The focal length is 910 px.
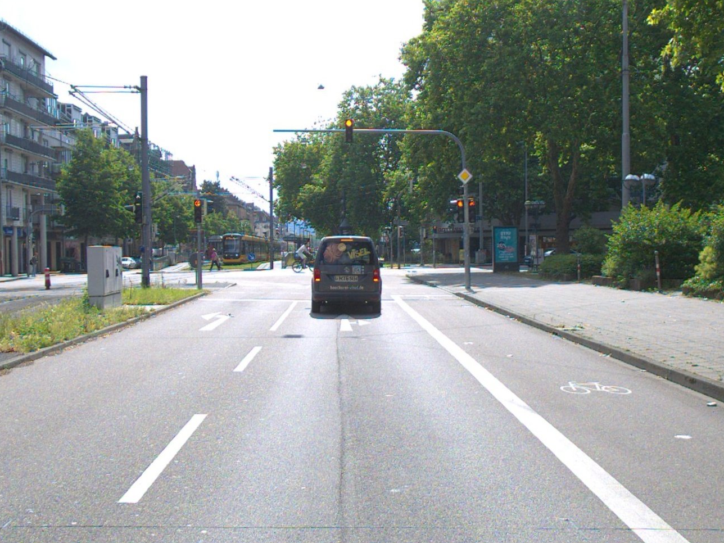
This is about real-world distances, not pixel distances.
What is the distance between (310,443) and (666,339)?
8688 millimetres

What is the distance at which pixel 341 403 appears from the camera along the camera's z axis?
9347 mm

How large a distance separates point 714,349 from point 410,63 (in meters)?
42.8

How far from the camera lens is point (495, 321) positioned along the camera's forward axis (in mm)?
19745

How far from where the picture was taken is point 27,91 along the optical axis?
77553 mm

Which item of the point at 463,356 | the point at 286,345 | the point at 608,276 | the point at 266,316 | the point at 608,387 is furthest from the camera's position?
the point at 608,276

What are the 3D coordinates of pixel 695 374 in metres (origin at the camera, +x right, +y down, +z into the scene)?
(3.90, 1.14, 10.62)

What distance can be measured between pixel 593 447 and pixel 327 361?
19.4 feet

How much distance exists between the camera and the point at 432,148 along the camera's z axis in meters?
53.5

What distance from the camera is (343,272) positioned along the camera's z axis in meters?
22.0

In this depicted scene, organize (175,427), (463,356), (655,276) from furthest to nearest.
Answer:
(655,276) > (463,356) > (175,427)

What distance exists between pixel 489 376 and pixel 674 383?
85.8 inches

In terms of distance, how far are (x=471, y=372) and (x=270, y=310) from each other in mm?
12400

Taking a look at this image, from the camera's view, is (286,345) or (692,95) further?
(692,95)

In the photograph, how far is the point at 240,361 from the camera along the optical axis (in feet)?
41.6

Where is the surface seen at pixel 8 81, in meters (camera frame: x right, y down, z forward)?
(-28.10, -14.37, 72.13)

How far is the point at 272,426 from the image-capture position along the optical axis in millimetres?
8063

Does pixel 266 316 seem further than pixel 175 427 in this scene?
Yes

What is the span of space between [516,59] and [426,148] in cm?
1113

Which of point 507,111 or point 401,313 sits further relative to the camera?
point 507,111

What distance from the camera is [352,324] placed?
1912 cm

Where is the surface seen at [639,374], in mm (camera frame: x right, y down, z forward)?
(3535, 1251, 11540)

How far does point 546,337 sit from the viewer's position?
1618 centimetres
